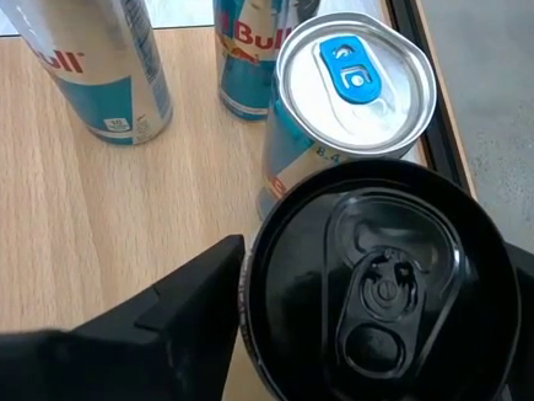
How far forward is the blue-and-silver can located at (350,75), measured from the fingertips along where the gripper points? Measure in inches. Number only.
1.4
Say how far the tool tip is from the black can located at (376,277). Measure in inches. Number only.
1.1
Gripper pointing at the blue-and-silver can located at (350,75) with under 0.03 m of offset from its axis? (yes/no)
no
